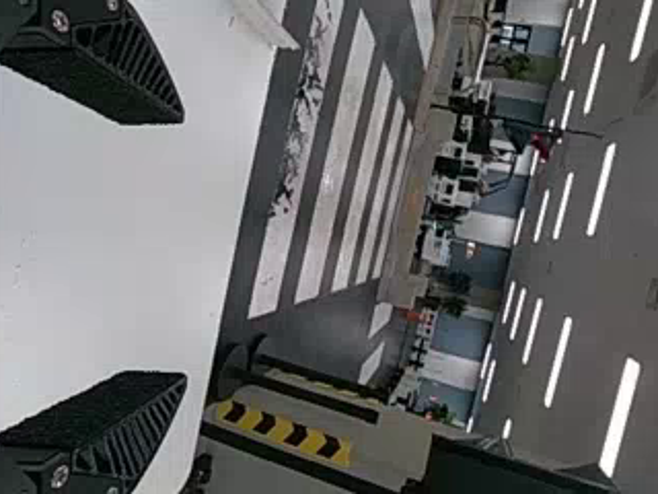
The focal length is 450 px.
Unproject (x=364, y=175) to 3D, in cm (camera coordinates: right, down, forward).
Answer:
(36.3, -70.7, 443.7)

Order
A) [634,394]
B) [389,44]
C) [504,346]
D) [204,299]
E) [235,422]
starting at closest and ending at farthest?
1. [204,299]
2. [235,422]
3. [634,394]
4. [389,44]
5. [504,346]

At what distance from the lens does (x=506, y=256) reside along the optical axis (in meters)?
14.17

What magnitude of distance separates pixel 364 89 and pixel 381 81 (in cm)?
48.8

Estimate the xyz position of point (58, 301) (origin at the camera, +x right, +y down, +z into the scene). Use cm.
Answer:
(-27.5, 5.6, 46.5)

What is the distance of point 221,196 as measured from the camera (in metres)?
0.70

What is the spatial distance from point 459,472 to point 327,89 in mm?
2420

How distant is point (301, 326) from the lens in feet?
12.11

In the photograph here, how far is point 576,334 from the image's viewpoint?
17.897ft

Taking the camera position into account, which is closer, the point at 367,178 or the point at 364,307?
the point at 367,178

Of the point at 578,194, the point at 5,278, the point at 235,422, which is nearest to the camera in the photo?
the point at 5,278

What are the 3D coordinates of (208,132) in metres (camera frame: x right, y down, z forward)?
(-0.168, -0.161, 0.634)

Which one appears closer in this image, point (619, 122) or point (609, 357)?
point (609, 357)

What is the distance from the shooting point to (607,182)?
5.63 m

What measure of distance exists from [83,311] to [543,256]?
31.093ft

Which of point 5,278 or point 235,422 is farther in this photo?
point 235,422

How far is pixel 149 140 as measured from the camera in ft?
1.75

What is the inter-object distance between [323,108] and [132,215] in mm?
2655

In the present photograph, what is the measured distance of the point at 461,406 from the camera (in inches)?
570.00

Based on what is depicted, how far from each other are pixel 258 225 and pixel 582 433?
4.09 m

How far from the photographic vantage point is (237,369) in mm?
2549

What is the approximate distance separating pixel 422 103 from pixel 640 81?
2.71 m

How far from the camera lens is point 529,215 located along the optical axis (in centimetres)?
1212.6
